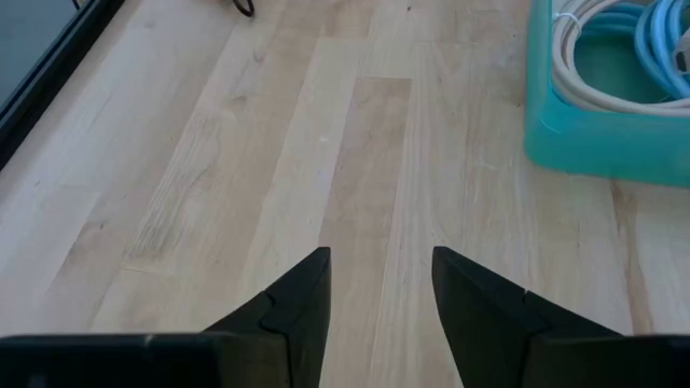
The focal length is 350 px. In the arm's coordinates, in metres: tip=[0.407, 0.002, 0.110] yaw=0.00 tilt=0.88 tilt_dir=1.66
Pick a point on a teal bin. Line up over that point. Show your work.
Teal bin: at (621, 146)
Going straight down, the gripper lands at: (385, 326)
Gap right in the image: about 0.145 m
Gap up in the image: about 0.092 m
Image right, in the arm's axes = (cos(yaw), sin(yaw)) = (cos(0.00), sin(0.00)) = (1.000, 0.000)
Image up, in the arm's axes = (-sin(yaw), cos(yaw)) = (0.000, 1.000)
Move = gap right * image right + gap up * image up = 0.145 * (1.000, 0.000) + 0.092 * (0.000, 1.000) = (0.145, 0.092) m
Target = tip + move = (0.407, 0.002) + (0.145, 0.092) = (0.552, 0.094) m
Distance to move = sqrt(0.145^2 + 0.092^2) = 0.172 m
Lined up already (within 0.02 m)? 0.172 >= 0.02, so no
